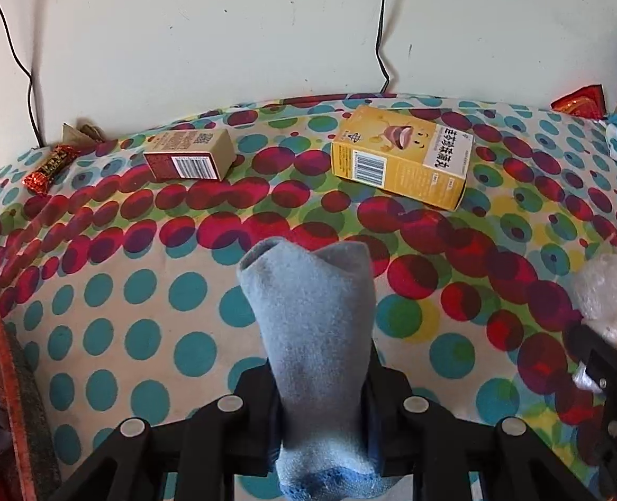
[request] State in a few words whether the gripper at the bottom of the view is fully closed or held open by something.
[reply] Held partly open, around a soft item.
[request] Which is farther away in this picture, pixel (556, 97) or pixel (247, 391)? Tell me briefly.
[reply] That would be pixel (556, 97).
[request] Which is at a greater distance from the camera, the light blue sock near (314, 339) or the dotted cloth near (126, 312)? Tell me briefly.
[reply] The dotted cloth, by depth.
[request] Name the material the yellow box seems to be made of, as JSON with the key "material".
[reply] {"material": "cardboard"}
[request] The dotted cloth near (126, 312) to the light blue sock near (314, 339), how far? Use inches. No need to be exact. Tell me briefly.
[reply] approx 5 in
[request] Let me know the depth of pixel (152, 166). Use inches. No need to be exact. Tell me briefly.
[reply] Somewhere near 9 in.
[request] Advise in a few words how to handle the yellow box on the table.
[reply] Grip its sides gently without crushing.
